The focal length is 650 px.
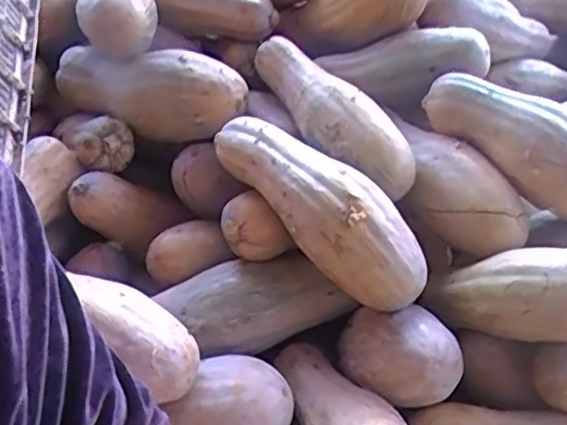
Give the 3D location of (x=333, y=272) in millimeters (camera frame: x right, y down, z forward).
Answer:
(66, 79, 855)

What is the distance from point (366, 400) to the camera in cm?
84.8

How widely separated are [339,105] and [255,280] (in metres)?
0.282

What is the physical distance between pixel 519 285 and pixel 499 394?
0.638 feet

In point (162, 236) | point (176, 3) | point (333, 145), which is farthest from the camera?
point (176, 3)

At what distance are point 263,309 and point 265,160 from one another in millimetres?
221

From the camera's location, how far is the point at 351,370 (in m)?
0.899

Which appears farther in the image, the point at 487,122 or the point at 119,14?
the point at 119,14

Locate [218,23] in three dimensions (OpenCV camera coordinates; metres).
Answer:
(-0.117, -0.342, 1.173)

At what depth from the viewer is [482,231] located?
909 millimetres

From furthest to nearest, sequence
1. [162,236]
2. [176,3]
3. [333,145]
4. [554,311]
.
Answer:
[176,3] > [162,236] > [333,145] > [554,311]

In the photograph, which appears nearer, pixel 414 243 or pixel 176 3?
pixel 414 243

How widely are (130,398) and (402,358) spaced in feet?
1.799

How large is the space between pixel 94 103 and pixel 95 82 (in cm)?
3.5

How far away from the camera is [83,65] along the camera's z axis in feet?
3.648

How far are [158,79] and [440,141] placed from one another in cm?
46.0

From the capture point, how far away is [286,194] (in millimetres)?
859

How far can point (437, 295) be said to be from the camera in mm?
924

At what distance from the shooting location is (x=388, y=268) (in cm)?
82.3

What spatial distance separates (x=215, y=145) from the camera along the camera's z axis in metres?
0.973

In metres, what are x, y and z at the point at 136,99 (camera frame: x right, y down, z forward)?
(-0.242, -0.187, 1.075)

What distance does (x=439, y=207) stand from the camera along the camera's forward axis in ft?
3.043

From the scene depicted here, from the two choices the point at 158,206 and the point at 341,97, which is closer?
the point at 341,97
